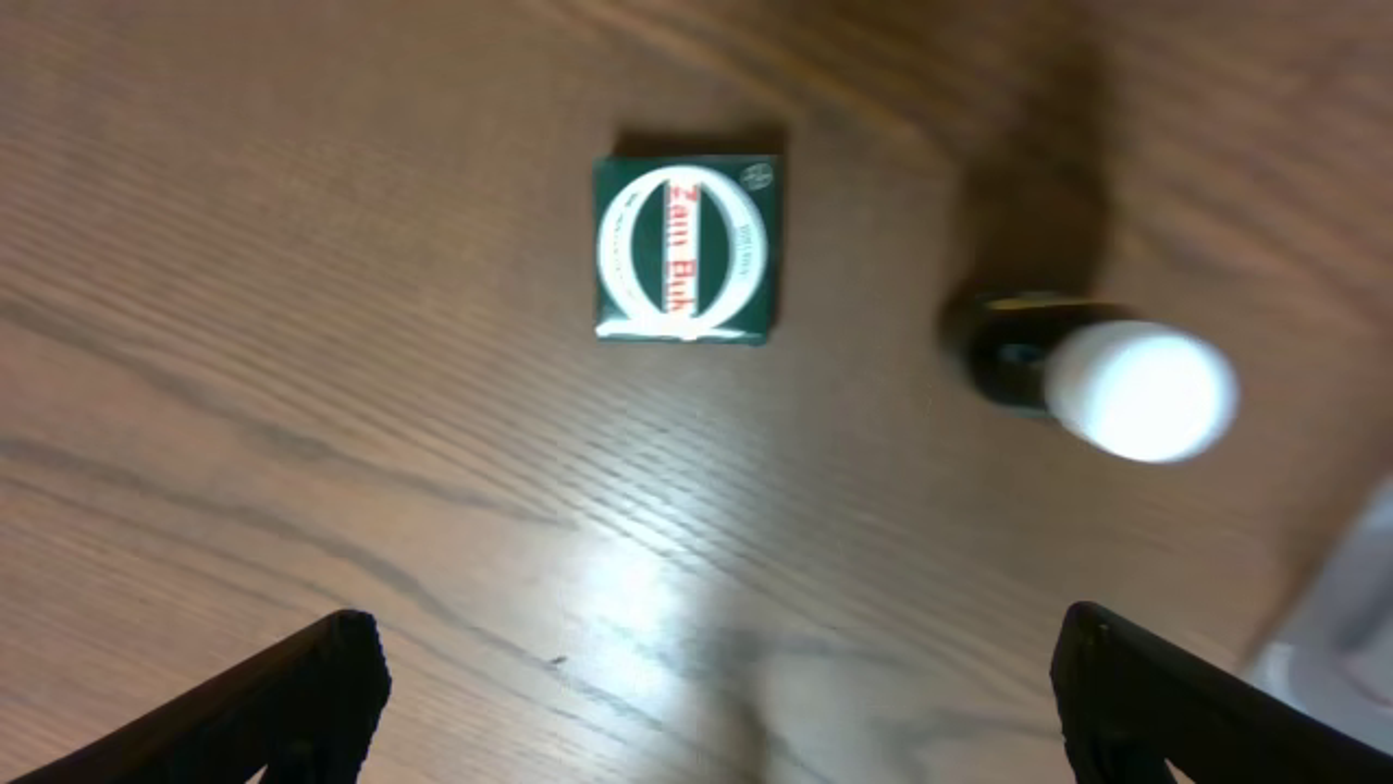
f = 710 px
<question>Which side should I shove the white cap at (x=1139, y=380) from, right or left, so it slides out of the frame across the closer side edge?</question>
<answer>left</answer>
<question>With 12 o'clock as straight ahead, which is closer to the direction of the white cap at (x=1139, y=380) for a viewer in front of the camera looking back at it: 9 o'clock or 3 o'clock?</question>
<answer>9 o'clock</answer>
